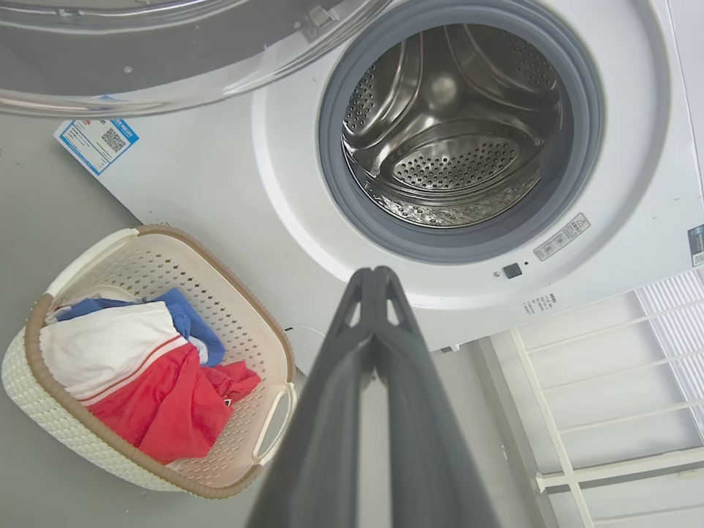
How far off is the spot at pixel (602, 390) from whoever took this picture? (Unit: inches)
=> Depth: 64.4 in.
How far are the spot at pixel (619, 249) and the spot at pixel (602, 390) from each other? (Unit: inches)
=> Looks like 62.9 in.
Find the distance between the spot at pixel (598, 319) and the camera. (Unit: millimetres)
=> Roughly 1714 mm.
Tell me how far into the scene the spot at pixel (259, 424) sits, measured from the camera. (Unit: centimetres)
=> I'd estimate 49.6 cm.
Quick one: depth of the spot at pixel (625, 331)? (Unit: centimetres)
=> Roughly 162.4 cm.
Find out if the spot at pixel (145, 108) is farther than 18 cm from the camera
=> yes
